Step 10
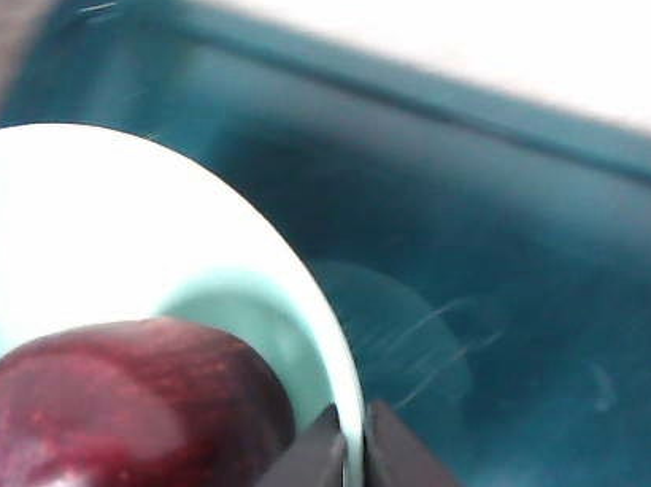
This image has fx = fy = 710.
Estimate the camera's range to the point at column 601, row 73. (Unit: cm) approx. 19.9 centimeters
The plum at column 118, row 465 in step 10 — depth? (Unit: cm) approx. 11.7 centimeters
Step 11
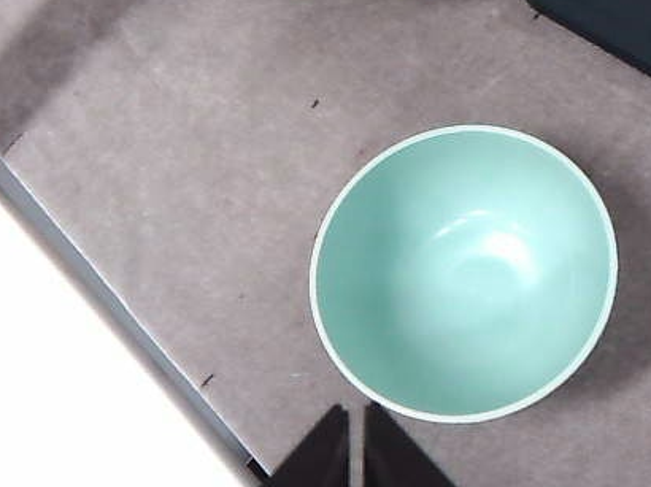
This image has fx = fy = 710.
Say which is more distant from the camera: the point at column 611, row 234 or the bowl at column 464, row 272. the bowl at column 464, row 272
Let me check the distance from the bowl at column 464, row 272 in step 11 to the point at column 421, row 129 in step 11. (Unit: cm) approx. 8.1 centimeters
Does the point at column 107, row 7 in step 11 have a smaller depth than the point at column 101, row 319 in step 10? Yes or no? no
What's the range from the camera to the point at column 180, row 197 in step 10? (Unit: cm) approx. 14.3 centimeters
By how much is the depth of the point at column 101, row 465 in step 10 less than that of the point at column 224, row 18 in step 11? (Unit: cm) 32.1 centimeters
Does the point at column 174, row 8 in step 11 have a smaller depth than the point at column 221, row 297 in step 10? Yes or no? no
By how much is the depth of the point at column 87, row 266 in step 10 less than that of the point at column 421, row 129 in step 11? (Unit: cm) 19.8 centimeters
